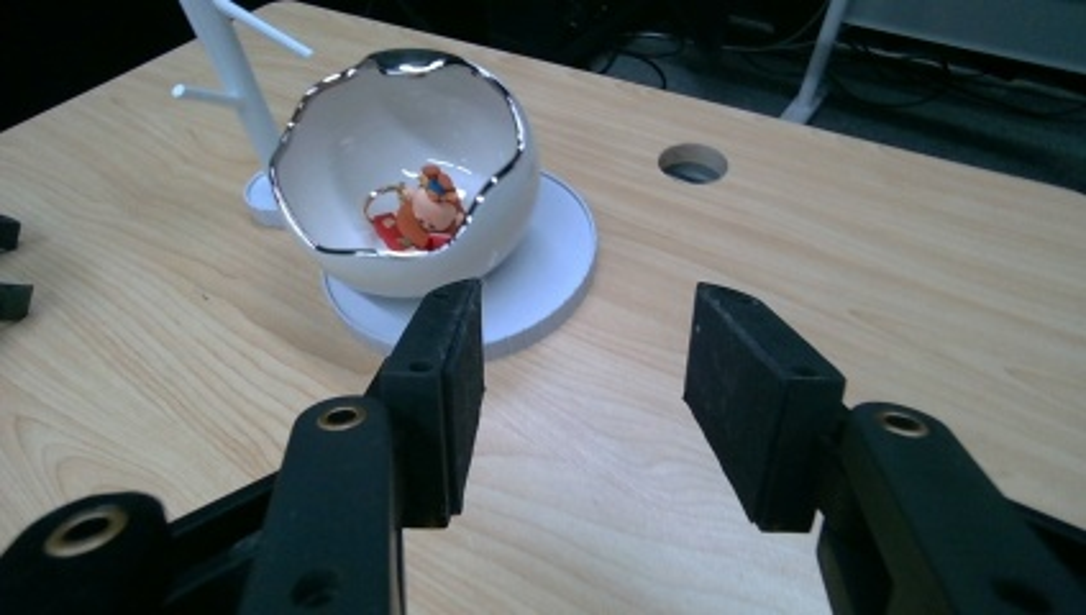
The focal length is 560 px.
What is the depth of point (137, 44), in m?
0.744
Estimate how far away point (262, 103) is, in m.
0.343
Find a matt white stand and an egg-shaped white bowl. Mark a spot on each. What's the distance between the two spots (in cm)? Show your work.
Matt white stand: pixel (216, 37), depth ≈ 30.3 cm
Egg-shaped white bowl: pixel (413, 108), depth ≈ 33.0 cm
Offset across the image ≈ 10.7 cm
Depth offset = 33.0 − 30.3 = 2.7 cm
Total distance = √(offset across the image² + depth offset²) = √(10.7² + 2.7²) = 11.0 cm
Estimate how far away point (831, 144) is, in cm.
41.1
